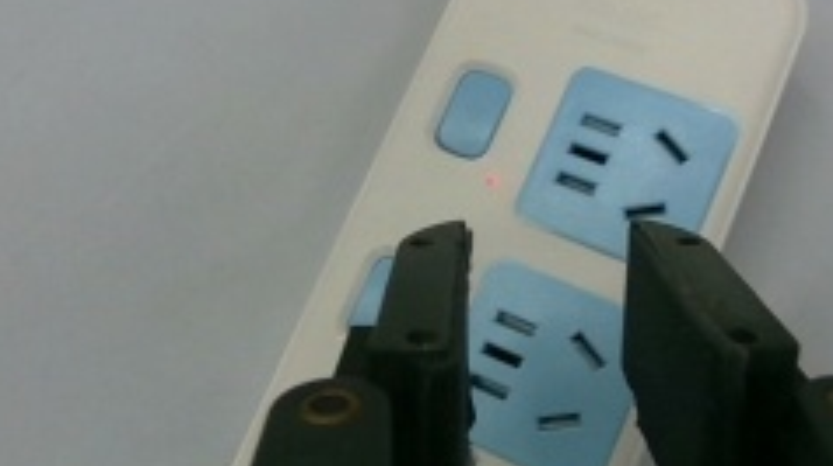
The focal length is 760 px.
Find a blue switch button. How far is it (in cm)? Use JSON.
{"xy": [484, 92], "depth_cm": 15.6}
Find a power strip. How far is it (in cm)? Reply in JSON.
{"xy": [586, 110], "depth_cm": 15.1}
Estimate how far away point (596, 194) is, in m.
0.146
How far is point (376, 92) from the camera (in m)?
0.192
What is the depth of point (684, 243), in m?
0.096
